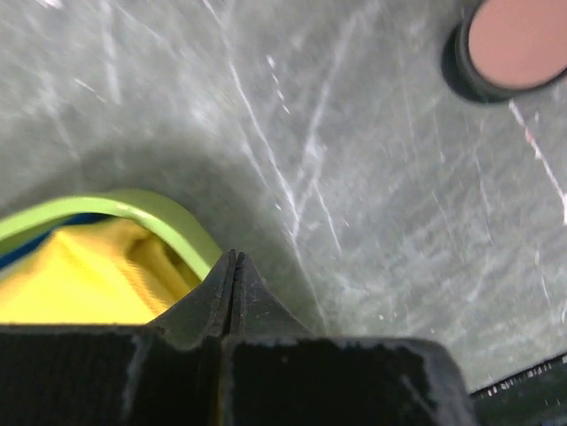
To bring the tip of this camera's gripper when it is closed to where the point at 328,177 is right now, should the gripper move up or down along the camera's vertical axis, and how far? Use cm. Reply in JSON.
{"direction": "up", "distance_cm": 4.3}

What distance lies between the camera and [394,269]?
29.2 centimetres

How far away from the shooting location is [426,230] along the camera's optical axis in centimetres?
27.9

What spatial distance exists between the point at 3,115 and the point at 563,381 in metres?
0.482

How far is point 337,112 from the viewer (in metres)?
0.245

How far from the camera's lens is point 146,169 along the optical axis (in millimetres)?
257

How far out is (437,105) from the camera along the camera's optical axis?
9.60 inches

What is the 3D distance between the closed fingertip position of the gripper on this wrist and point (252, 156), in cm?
12.1

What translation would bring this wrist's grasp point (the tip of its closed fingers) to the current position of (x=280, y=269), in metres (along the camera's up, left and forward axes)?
(-0.024, -0.015, 0.143)

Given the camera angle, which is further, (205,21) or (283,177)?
(283,177)

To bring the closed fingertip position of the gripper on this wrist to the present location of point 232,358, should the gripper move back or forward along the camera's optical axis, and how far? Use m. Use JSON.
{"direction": "back", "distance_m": 0.115}

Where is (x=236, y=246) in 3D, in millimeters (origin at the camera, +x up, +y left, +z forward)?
(-25, 36, 283)

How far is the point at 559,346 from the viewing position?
323 millimetres

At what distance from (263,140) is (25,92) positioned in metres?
0.159

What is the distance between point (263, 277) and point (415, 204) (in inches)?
4.80

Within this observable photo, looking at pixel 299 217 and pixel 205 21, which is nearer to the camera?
pixel 205 21

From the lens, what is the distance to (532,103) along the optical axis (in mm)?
244

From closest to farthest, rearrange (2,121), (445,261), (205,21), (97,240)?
(97,240), (205,21), (2,121), (445,261)

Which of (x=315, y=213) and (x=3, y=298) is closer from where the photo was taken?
(x=3, y=298)

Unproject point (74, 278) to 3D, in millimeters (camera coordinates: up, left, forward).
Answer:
(-35, 112, 196)

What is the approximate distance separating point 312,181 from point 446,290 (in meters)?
0.137

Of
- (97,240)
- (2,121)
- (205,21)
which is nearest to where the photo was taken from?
(97,240)

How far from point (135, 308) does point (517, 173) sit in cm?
25.2

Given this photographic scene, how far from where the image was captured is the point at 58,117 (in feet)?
0.794

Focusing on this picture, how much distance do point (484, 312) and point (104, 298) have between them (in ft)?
0.911

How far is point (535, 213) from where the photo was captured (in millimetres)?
275

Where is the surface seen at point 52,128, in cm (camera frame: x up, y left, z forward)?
(5.7, 15.5, 24.5)
